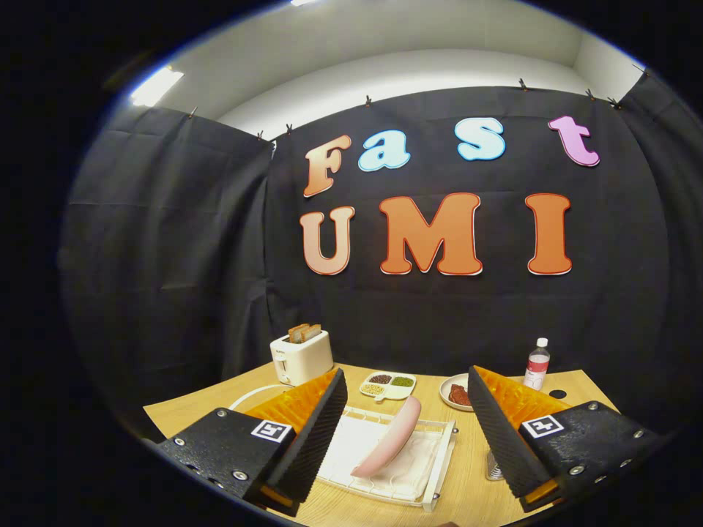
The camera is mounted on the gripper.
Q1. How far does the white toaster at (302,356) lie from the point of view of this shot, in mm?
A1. I'd estimate 609 mm.

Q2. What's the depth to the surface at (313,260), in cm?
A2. 99.8 cm, roughly.

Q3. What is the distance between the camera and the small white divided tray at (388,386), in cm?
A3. I'd estimate 58.1 cm.

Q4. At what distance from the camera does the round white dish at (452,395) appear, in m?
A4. 0.483 m.

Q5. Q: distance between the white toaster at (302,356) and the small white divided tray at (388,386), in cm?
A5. 25.8 cm or so.

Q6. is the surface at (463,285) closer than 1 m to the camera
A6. Yes

